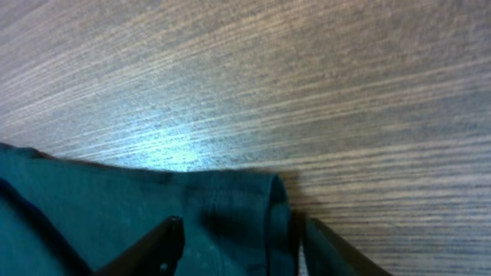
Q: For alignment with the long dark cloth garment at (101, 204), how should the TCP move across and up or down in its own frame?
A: 8.0 cm left / 2.2 cm down
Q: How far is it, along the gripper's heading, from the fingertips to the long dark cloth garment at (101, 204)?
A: 3.9 cm
